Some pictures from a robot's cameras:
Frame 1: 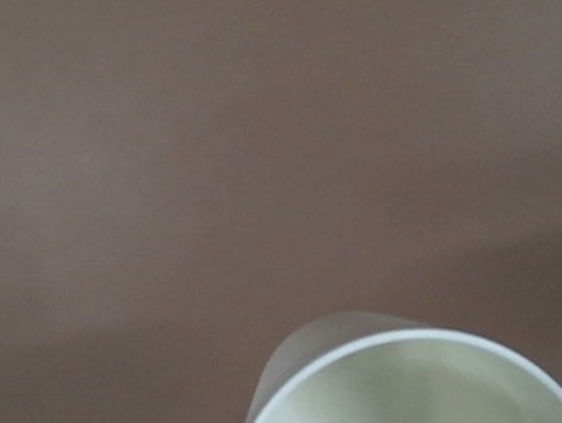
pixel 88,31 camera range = 0.412 metres
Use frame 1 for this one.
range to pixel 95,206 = 0.418 metres
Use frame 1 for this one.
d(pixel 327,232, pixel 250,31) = 0.127 metres
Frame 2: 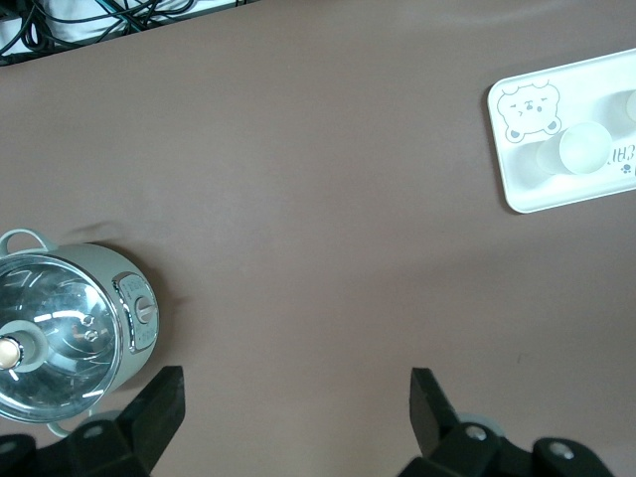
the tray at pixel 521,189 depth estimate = 0.638 metres
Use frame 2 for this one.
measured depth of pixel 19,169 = 0.649 metres
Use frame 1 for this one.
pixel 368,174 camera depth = 0.411 metres
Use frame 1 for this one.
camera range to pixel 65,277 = 0.422 metres
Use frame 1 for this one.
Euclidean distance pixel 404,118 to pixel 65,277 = 0.226 metres
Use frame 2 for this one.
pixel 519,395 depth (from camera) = 0.663 metres
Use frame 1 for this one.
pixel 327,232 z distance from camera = 0.414 metres
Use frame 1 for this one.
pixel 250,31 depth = 0.409 metres
